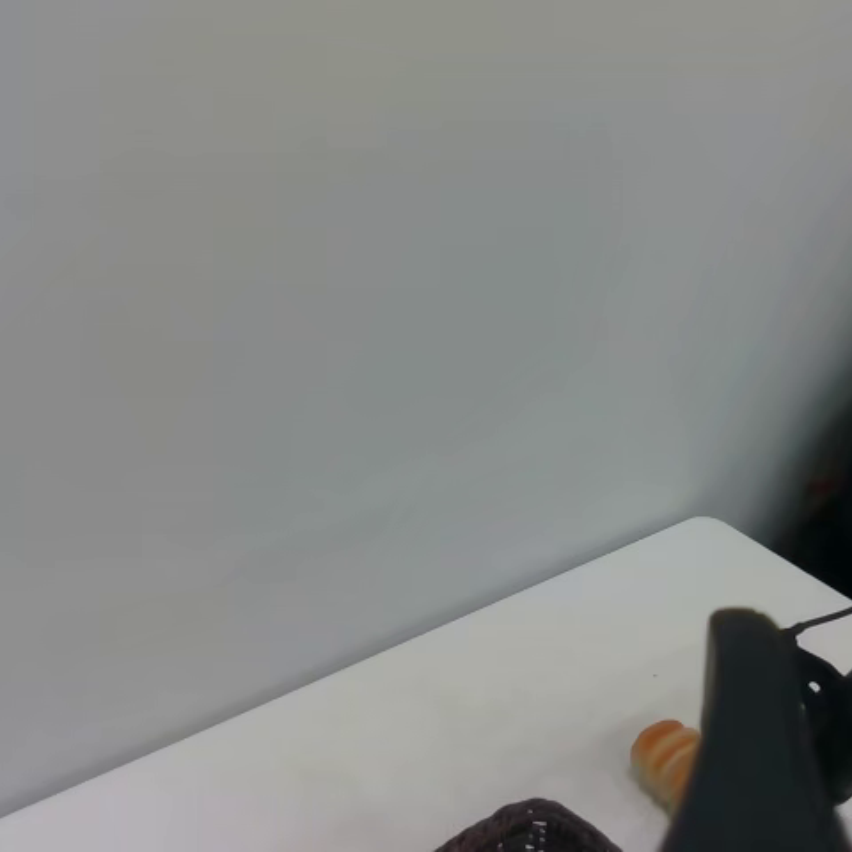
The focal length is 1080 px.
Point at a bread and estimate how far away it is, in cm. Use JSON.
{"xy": [662, 755], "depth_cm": 82.9}
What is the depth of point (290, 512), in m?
0.775
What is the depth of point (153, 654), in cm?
76.2
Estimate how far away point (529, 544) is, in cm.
98.1
